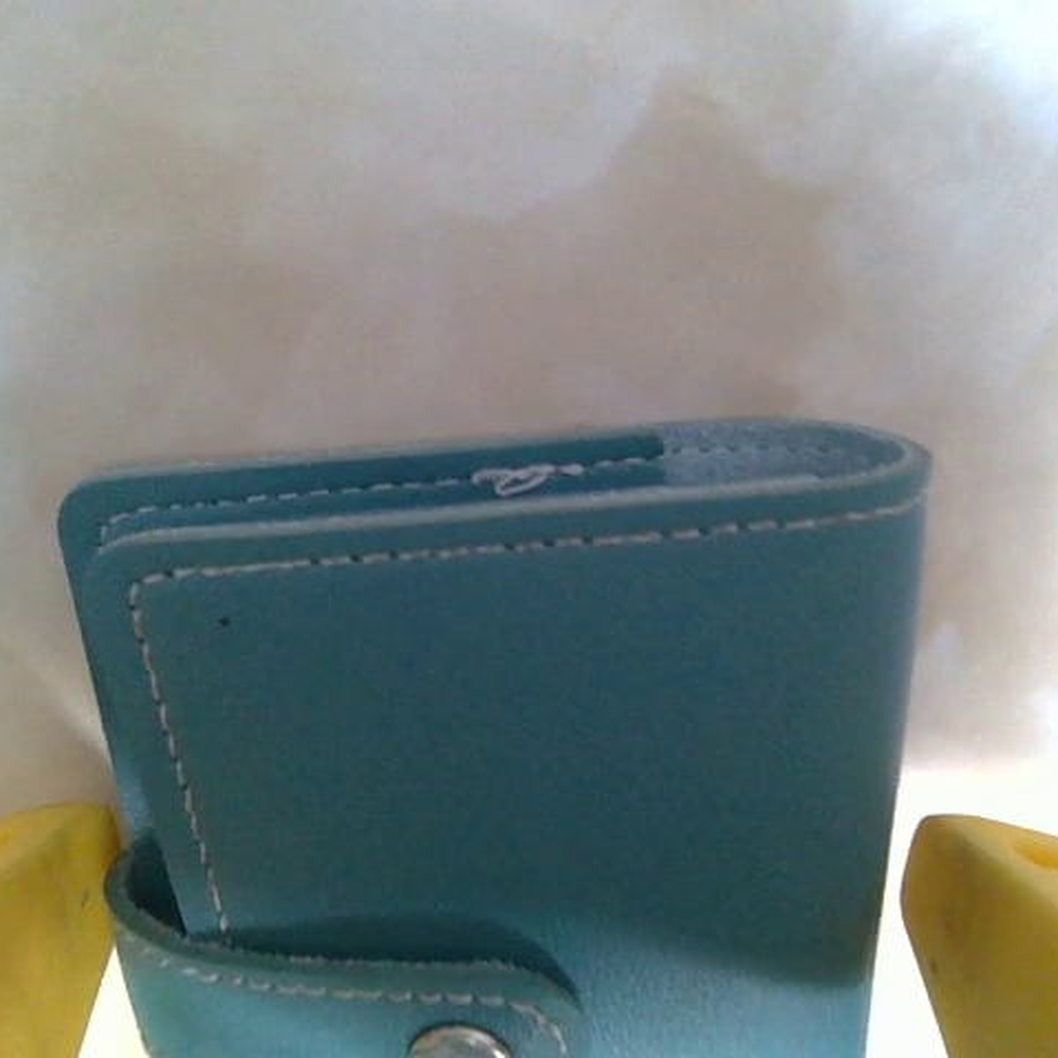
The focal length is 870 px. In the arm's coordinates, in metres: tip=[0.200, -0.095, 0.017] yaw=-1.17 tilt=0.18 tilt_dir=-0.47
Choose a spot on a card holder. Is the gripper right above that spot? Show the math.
Card holder: pixel (523, 752)
Spot straight below the gripper: (515, 852)
Gap right in the picture ≈ -0.001 m
Gap up in the picture ≈ 0.022 m
Picture right, in the arm's axes = (cos(yaw), sin(yaw)) = (cos(-1.17), sin(-1.17)) = (0.390, -0.921)
Picture up, in the arm's axes = (-sin(yaw), cos(yaw)) = (0.921, 0.390)
Move = gap right × picture right + gap up × picture up = -0.001 × (0.390, -0.921) + 0.022 × (0.921, 0.390) = (0.020, 0.010) m
Target = tip + move = (0.200, -0.095) + (0.020, 0.010) = (0.220, -0.085) m
Length of the move = √(0.020² + 0.010²) = 0.022 m
Lined up (within 0.02 m)? 0.022 ≥ 0.02, so no
